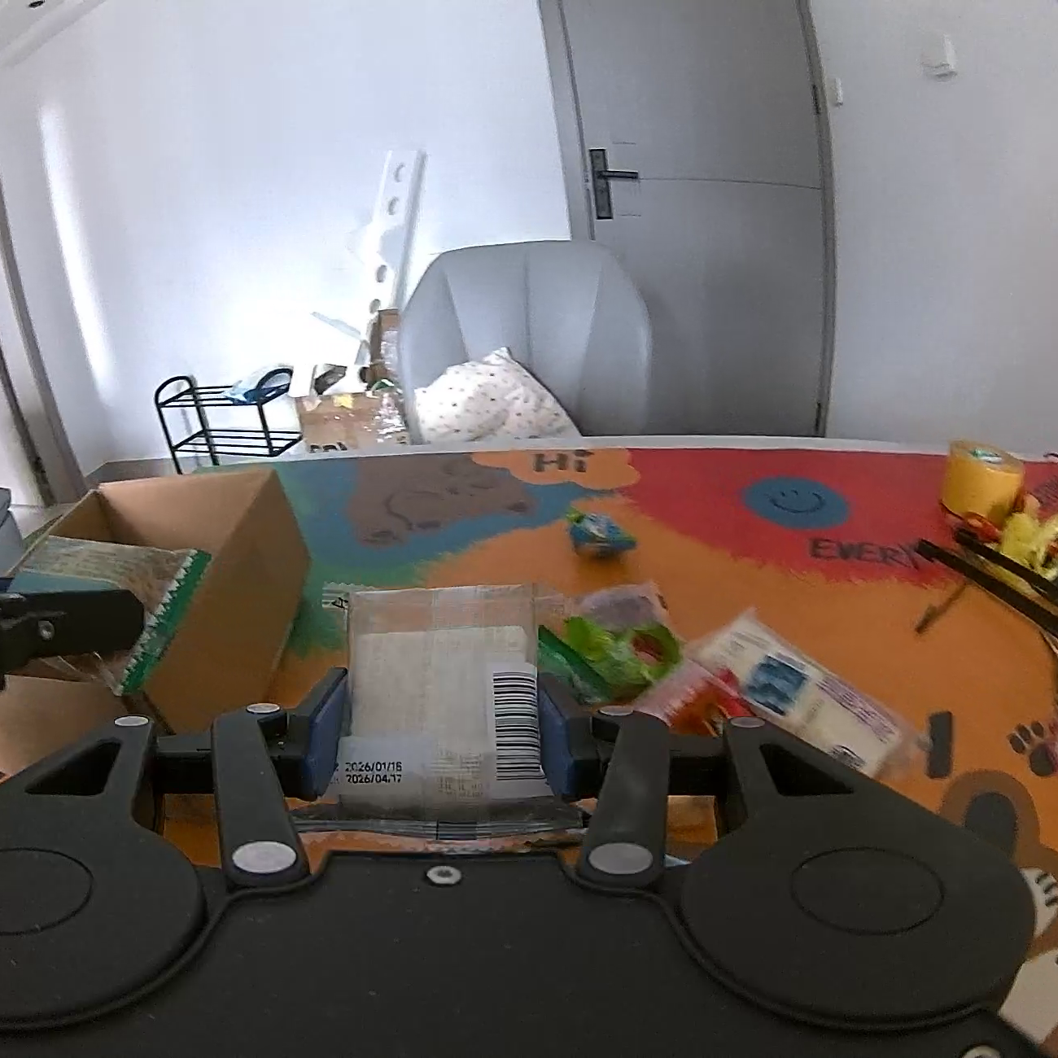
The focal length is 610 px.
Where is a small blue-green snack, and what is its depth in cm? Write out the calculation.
Location: (596, 538)
Edge pixels: (568, 528), (635, 546)
Size in pixels = sqrt((635 - 568)**2 + (546 - 528)**2) = 69 px
Actual size ~ 4.8 cm
Distance = focal length * actual size / size in pixels = 610 * 4.8 / 69 = 42.4 cm
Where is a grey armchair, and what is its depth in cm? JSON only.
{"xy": [564, 306], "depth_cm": 106.0}
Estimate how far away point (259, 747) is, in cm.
8.2
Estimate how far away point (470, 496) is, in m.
0.530
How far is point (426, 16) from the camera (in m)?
1.435
